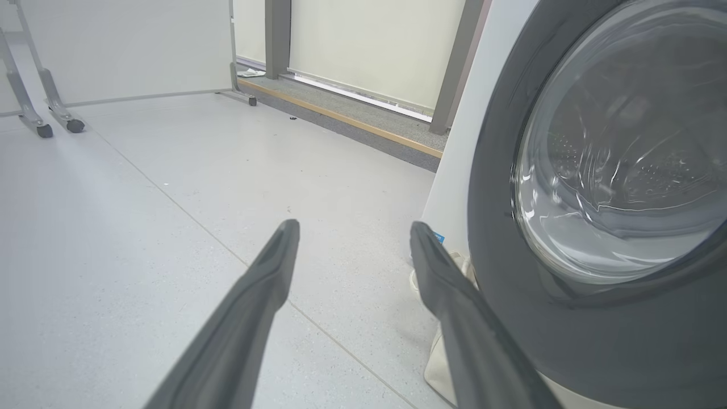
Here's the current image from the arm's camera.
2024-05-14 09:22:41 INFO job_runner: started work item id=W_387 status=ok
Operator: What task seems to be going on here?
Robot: Possibly handling laundry by a washing machine
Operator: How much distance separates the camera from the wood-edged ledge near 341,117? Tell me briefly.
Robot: 126cm.
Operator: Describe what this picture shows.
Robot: A gripper's two grey fingers reach over a pale floor beside a front-loading washing machine, with white panels on wheeled stands and a low ledge in the background.
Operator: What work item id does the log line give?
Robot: W_387
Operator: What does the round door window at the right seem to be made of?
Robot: It seems to be made of clear glass or plastic.
